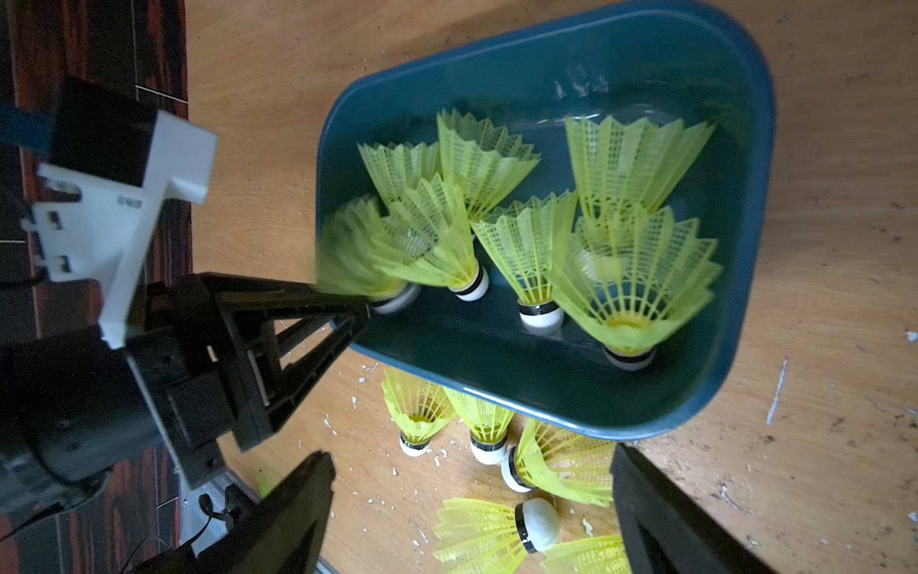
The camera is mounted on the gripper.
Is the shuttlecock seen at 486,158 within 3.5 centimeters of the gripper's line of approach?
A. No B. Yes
A

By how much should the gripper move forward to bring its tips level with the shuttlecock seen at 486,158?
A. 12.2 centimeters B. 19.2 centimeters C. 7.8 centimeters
A

